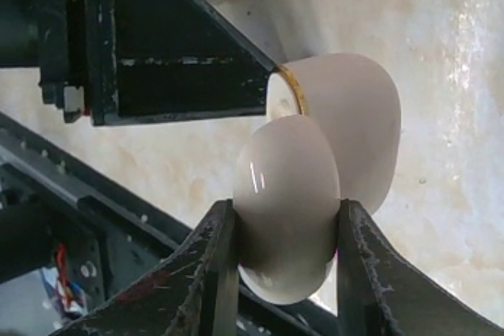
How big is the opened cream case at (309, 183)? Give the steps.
Physical size ≈ 6.3 cm
Edges: (263, 296), (362, 55)
Size in the image = √((362 - 263)² + (296 - 55)²) = 261 px
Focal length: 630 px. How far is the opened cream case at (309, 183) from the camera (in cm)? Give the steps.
Depth = focal length · physical size / size in the image = 630 · 6.3 / 261 = 15.2 cm
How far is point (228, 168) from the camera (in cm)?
35.9
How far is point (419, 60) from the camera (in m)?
0.248
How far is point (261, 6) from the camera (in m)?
0.304
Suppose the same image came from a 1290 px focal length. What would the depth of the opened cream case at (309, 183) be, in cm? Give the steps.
Depth = focal length · physical size / size in the image = 1290 · 6.3 / 261 = 31.1 cm
